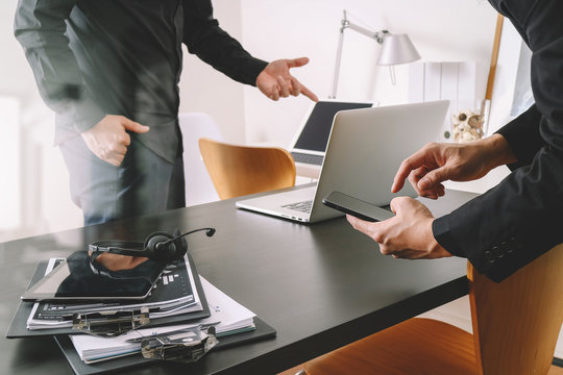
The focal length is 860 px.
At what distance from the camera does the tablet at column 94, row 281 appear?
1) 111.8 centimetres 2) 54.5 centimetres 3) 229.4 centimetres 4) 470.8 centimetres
1)
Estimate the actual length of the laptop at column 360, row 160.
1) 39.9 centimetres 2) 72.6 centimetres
1)
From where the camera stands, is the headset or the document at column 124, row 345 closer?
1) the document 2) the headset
1)
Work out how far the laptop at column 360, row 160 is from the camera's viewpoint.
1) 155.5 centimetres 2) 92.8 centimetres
1)
